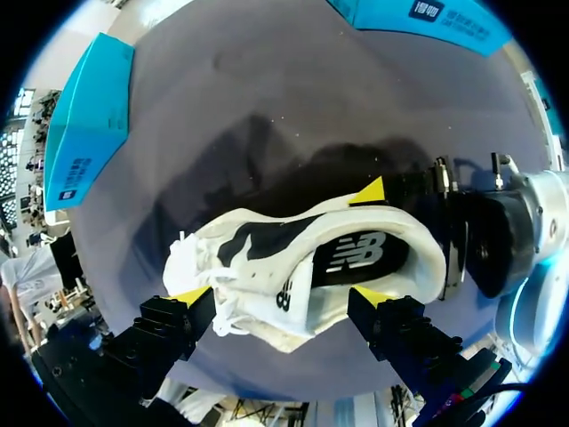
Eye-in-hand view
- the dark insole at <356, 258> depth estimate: 6 in.
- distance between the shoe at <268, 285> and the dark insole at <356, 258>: 4 in.
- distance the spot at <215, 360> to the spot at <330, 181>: 15 in.
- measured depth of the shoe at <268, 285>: 4 in.
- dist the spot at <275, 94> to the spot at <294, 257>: 7 in.
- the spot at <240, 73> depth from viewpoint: 7 in.
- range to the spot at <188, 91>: 8 in.
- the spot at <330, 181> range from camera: 8 in.
